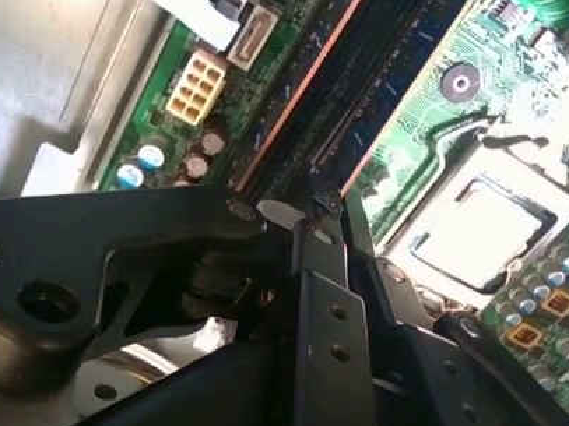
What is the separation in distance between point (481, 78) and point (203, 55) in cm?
8.2

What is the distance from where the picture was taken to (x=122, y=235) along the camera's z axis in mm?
89

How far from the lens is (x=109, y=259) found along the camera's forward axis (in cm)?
8.4

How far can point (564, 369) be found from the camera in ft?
0.73

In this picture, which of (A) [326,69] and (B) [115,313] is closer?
(B) [115,313]

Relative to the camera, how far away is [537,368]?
8.72 inches

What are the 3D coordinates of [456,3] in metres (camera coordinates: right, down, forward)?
(0.041, -0.050, 0.132)

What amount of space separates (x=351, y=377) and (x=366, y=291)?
1.62 inches

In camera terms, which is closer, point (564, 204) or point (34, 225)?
point (34, 225)

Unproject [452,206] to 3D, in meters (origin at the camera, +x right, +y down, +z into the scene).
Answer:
(0.056, -0.002, 0.181)

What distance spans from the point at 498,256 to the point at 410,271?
0.03m

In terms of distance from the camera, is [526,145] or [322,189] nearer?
[322,189]

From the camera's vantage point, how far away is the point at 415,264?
0.19m

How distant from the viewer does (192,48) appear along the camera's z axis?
6.03 inches

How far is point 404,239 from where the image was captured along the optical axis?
18.8 centimetres

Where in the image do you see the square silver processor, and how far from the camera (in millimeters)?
(480, 226), 185 millimeters

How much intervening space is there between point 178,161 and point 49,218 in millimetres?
89

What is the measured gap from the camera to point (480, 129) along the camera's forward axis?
0.565 feet
